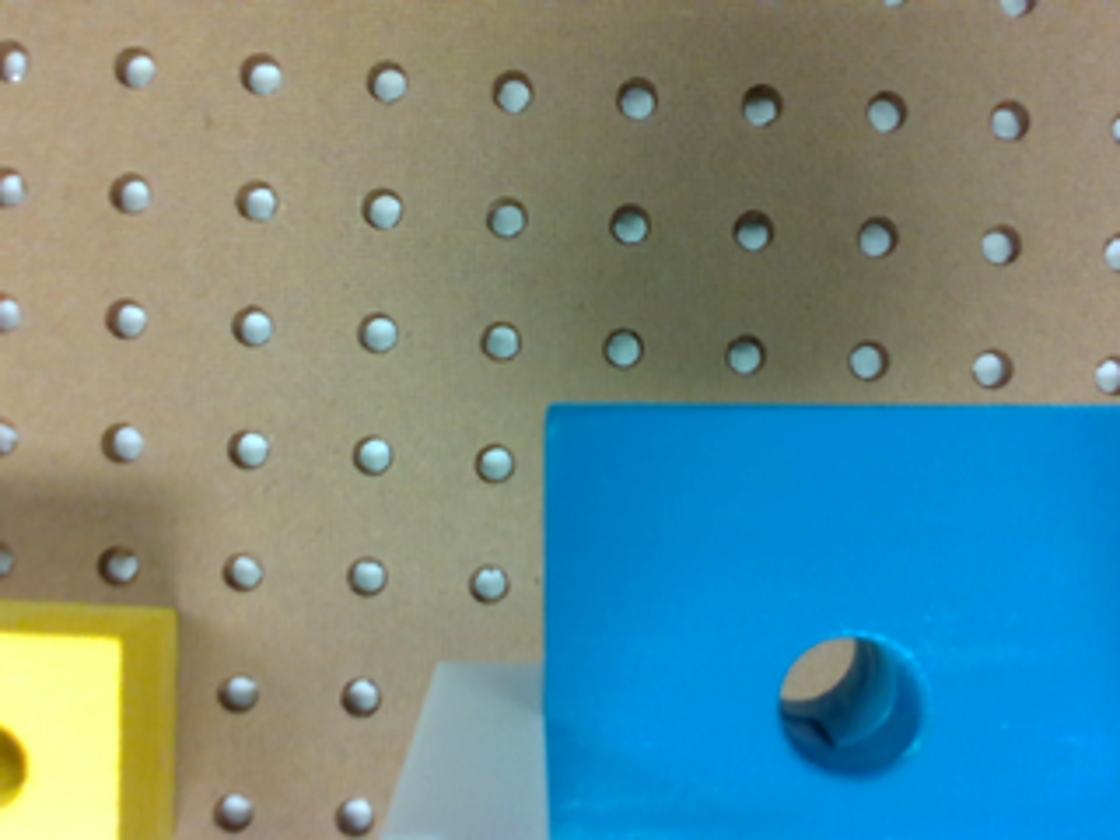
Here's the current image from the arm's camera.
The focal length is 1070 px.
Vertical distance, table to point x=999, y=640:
0.12 m.
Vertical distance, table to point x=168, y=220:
0.00 m.
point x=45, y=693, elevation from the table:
0.03 m.
